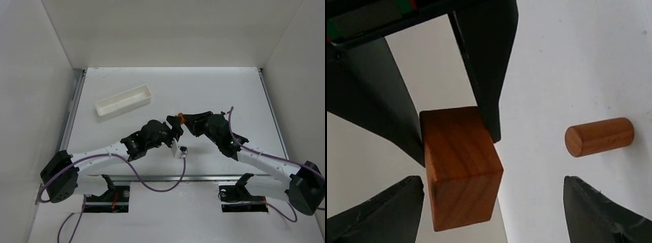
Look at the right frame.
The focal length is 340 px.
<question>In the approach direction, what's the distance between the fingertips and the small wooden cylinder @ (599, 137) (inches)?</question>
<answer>The approach-axis offset between the TCP and the small wooden cylinder @ (599, 137) is 4.5 inches.</answer>
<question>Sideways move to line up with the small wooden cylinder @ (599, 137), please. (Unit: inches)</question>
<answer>The lateral offset of the small wooden cylinder @ (599, 137) from the gripper fingertips is 3.6 inches to the right.</answer>
